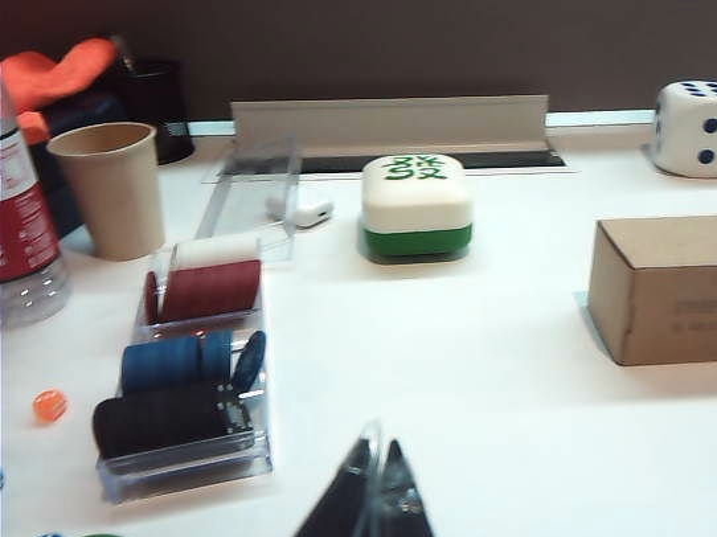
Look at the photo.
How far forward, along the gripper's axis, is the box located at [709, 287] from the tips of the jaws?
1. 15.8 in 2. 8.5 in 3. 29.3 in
2

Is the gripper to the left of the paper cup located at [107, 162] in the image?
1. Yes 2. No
2

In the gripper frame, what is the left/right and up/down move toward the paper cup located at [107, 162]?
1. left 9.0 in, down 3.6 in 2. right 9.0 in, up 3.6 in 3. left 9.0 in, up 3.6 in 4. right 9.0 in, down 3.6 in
1

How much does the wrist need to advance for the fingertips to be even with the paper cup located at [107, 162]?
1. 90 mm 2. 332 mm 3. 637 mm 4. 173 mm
2

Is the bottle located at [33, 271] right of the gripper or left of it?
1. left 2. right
1

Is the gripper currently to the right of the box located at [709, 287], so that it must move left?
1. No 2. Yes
1

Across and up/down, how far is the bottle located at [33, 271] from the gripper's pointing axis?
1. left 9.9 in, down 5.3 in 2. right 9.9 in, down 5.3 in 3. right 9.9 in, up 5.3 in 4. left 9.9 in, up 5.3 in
1

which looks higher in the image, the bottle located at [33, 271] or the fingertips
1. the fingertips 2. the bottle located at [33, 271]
2

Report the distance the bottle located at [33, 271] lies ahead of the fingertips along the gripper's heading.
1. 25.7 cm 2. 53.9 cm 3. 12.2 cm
1

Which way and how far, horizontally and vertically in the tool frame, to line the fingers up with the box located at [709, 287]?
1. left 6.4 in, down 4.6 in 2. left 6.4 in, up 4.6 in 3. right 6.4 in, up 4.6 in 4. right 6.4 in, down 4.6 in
4

